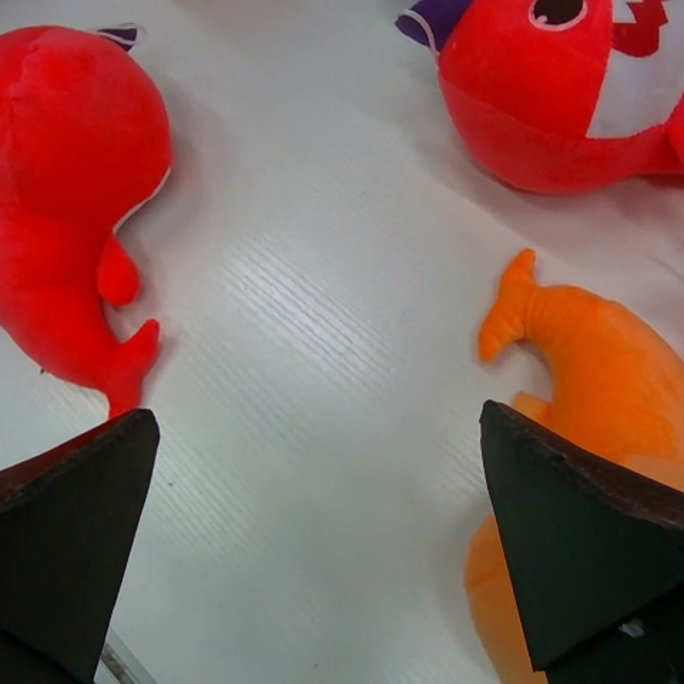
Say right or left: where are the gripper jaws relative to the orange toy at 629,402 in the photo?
left
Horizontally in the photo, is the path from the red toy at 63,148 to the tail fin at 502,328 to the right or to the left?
right
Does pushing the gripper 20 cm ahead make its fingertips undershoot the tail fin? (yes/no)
no
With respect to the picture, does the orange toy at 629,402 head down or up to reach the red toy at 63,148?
up
